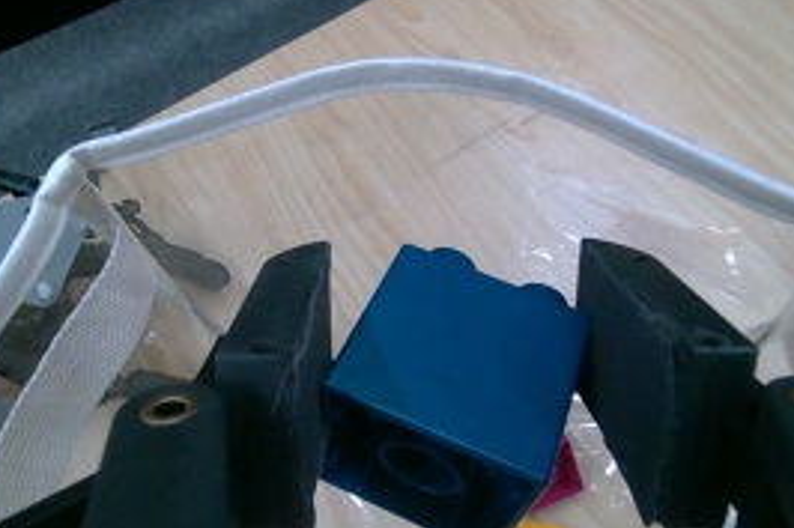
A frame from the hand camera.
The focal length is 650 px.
1. what is distance of the dark blue square toy block at pixel (449, 386) to the camera
Give it in cm. Roughly is fine.
approx. 9 cm
2. Find the true width of the dark blue square toy block at pixel (449, 386). Give it in cm. Roughly is fine.
approx. 3 cm
